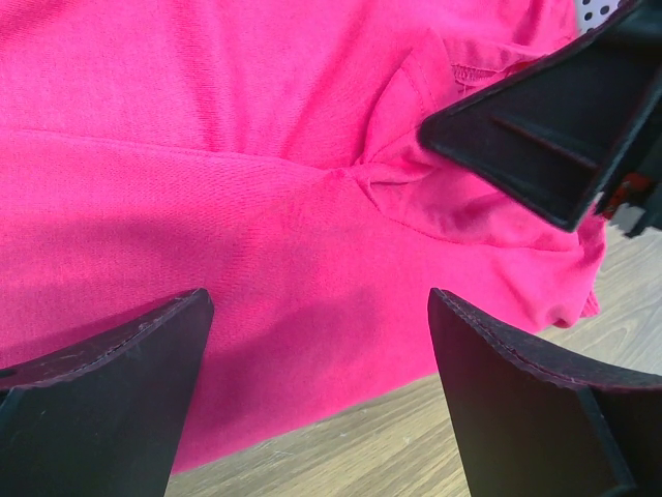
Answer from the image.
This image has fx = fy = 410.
Query: What is the depth value of the spot at 103,432?
Result: 3.2 inches.
Query: From where the camera sits, does the spot at 623,310 lie nearer than the spot at 606,378? Answer yes or no.
Result: No.
Query: I'd like to know the distance between the spot at 160,16 and the spot at 133,184.
Result: Estimated: 2.4 inches.
Query: What's the distance to the spot at 520,378 from the camera position?
Result: About 3.1 inches from the camera.
Query: Not the pixel distance, the real one: how far is the spot at 67,111 from the spot at 606,378?
Result: Close to 6.2 inches.
Query: At what distance from the camera does the spot at 160,16 appear?
Result: It's 5.6 inches away.
Query: If I'm looking through this camera, how far away is the spot at 67,111?
Result: The depth is 4.9 inches.
